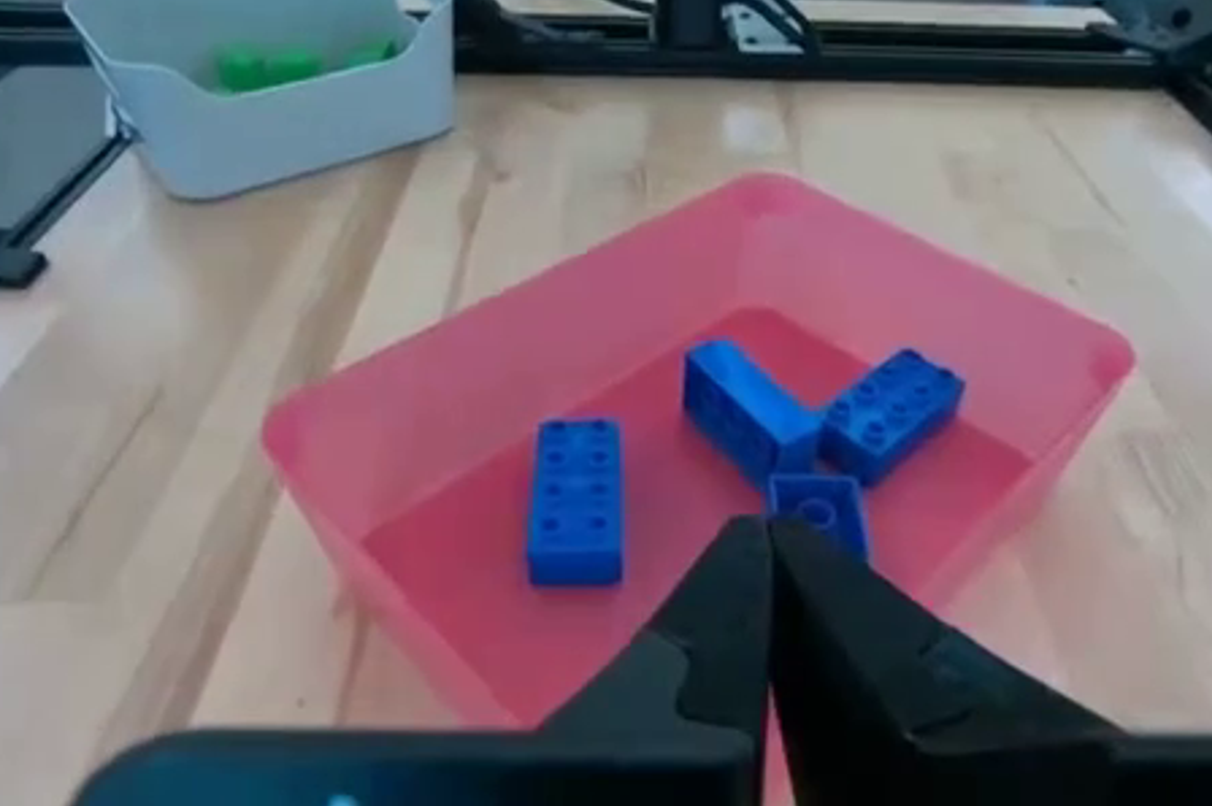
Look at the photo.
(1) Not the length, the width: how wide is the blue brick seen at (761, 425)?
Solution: Roughly 3.4 cm.
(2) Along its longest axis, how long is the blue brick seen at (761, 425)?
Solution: My estimate is 6.5 cm.
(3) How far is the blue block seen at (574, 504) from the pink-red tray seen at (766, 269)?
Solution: Straight line: 17.0 cm.
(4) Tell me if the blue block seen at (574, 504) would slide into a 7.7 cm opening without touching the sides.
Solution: Yes
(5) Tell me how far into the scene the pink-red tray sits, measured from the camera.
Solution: Maybe 41.8 cm.
